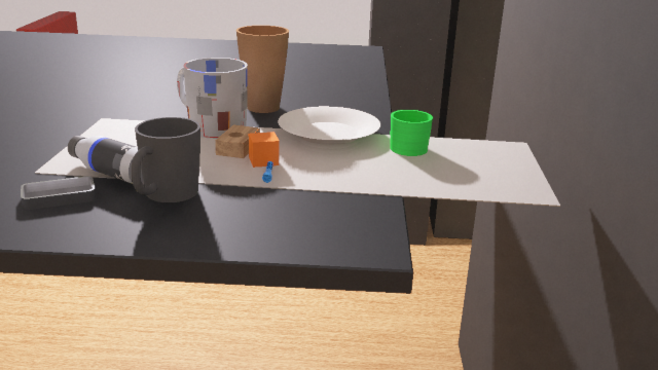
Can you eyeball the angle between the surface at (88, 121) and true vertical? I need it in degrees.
89°.

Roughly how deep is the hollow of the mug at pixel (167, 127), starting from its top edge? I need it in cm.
8 cm.

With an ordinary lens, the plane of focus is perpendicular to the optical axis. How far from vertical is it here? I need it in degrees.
24°.

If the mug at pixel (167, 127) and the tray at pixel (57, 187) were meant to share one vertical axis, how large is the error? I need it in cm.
13 cm.

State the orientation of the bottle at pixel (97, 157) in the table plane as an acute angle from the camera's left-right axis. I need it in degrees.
32°.

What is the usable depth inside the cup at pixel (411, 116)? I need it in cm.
5 cm.

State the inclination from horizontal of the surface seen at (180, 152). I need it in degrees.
87°.

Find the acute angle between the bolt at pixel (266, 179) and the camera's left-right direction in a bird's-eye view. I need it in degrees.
90°.

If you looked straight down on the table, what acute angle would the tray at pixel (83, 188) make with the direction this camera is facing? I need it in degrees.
67°.

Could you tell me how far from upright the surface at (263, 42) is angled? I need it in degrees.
4°.

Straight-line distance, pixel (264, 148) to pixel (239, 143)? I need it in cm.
5 cm.

